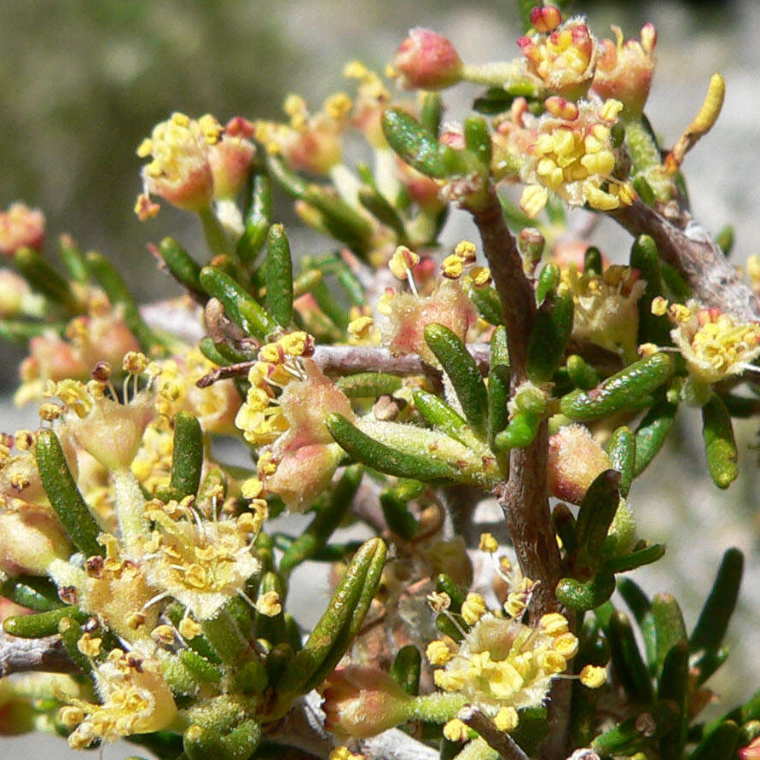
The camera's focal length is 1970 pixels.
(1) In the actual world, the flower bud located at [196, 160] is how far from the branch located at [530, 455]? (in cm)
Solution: Looks like 3.3 cm.
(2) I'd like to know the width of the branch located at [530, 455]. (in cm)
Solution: About 0.2 cm, judging by the image.
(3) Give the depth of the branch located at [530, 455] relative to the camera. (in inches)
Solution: The depth is 3.6 in.
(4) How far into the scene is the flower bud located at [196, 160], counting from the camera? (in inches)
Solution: 4.4 in from the camera.
